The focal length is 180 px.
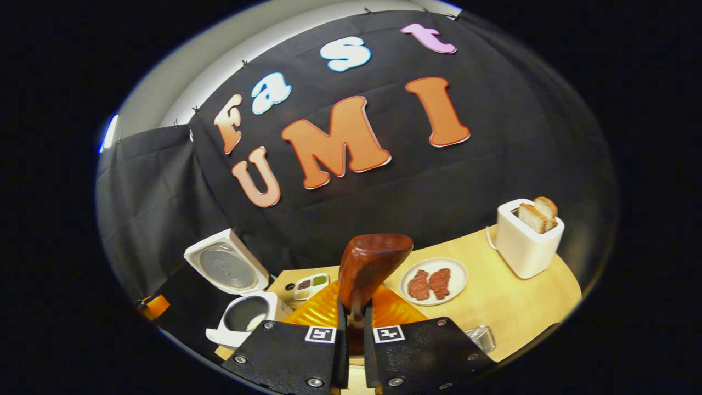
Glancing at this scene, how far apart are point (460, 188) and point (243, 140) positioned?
104.4 centimetres

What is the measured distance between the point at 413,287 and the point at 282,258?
886 mm

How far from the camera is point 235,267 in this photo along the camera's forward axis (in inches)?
15.80

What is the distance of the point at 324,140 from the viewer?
64.1cm

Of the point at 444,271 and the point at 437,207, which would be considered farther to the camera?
the point at 437,207

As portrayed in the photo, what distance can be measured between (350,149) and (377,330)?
64.7 cm

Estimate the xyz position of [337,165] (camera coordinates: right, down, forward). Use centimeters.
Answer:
(-5.7, -15.5, 67.4)

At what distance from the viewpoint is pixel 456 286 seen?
1.241ft

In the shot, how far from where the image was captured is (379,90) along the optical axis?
0.536 metres

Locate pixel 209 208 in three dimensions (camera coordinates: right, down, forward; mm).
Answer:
(-913, 50, 857)

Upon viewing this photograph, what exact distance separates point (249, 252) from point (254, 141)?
0.612m

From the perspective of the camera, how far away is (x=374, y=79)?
520mm

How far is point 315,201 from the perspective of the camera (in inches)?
30.38

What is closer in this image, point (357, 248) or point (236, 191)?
point (357, 248)

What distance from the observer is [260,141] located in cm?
70.8

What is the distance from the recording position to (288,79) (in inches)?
22.54

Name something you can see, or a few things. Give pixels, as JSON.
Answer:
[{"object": "toaster", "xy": [526, 238]}]
